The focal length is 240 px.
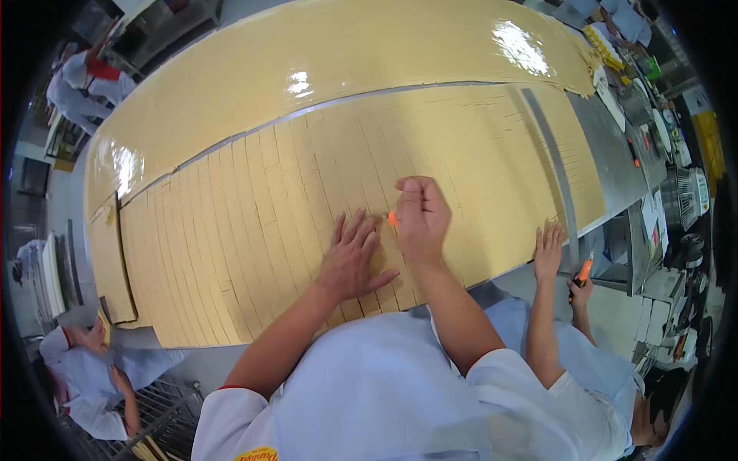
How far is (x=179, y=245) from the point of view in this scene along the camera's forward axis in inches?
18.87

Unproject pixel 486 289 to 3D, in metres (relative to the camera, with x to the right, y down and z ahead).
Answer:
(0.380, 0.187, 0.704)

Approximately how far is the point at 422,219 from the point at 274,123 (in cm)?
42.5

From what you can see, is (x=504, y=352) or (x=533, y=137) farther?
(x=533, y=137)

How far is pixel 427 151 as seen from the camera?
49.6 cm

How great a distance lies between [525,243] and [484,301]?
0.855 ft

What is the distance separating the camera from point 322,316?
380 mm

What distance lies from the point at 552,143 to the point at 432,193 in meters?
0.42

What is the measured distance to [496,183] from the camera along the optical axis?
0.50m

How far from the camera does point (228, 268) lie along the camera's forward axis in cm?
47.5

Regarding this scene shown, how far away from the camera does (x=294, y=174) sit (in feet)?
1.59

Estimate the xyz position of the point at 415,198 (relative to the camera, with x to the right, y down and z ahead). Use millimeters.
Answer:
(59, -44, 304)

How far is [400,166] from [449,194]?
0.12m

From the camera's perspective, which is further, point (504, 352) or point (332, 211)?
point (332, 211)

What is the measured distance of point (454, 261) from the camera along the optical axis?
489 millimetres

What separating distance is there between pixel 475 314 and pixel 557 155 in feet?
1.46

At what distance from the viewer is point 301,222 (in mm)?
482

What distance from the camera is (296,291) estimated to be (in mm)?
477

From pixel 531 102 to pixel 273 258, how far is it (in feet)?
2.37

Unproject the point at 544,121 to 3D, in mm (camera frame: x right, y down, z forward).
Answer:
(436, -279, 430)
